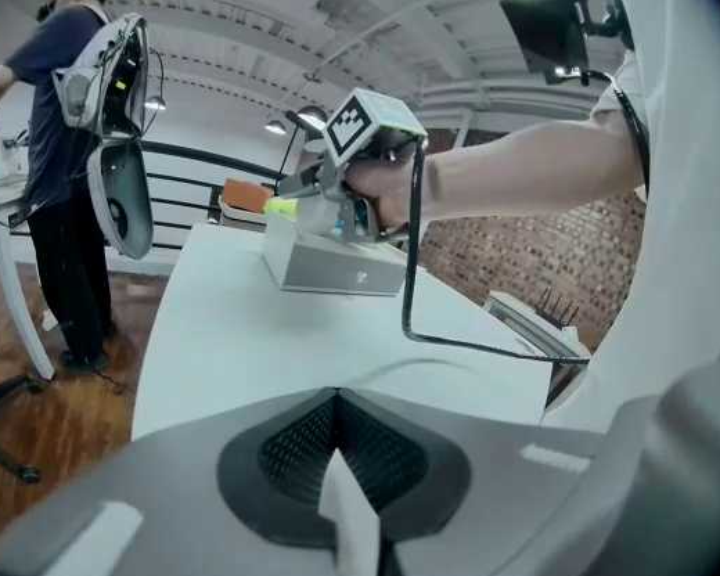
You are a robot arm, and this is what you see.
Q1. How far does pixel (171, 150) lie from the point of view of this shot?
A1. approx. 36.2 inches

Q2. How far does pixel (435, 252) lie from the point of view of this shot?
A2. approx. 95.3 inches

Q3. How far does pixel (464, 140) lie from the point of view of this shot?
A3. approx. 82.2 inches

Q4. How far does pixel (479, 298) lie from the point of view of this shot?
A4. approx. 79.4 inches

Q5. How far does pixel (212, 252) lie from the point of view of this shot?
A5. approx. 11.0 inches

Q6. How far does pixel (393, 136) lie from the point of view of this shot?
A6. approx. 7.2 inches

